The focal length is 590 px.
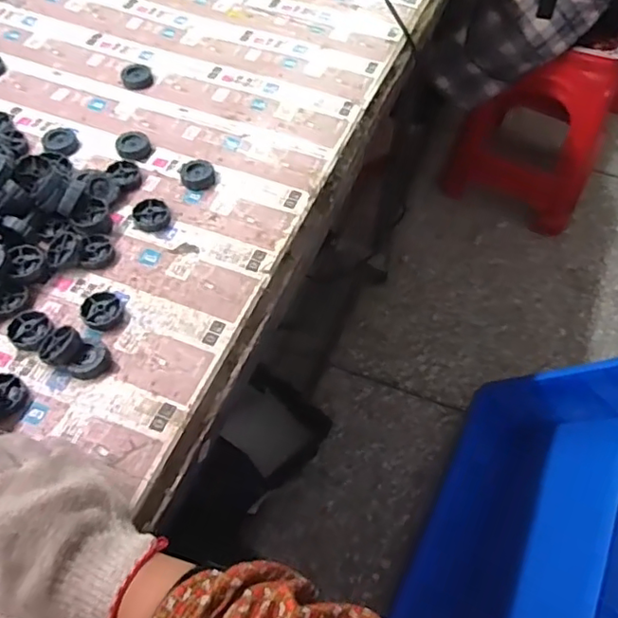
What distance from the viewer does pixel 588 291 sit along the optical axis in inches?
58.76

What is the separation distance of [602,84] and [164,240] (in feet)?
3.836

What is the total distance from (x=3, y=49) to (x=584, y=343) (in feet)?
4.300

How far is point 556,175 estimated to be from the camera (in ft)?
4.957

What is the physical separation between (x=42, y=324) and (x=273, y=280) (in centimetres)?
22.9

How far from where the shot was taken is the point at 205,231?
65.6cm

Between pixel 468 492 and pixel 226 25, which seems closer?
pixel 226 25

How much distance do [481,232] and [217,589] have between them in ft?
4.495

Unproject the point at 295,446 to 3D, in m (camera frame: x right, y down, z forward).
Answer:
(-0.023, 0.250, 1.059)

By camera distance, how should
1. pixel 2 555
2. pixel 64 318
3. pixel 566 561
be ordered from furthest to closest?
pixel 566 561 → pixel 64 318 → pixel 2 555

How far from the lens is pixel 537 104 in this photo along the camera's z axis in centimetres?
155.3

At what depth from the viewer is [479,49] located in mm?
1284

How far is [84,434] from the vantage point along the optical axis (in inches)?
20.70

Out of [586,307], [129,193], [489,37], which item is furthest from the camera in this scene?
[586,307]

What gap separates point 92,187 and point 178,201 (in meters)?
0.092

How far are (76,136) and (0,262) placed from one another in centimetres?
22.2

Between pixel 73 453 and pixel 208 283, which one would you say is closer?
pixel 73 453

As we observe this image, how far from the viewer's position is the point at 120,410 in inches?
21.16

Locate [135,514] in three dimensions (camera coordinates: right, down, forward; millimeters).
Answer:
(-142, 169, 489)

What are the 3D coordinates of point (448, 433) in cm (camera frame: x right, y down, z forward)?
(31.0, 27.7, 127.6)

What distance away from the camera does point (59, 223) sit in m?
0.670

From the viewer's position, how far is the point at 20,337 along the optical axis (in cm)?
58.0

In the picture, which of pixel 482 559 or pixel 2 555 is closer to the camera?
pixel 2 555
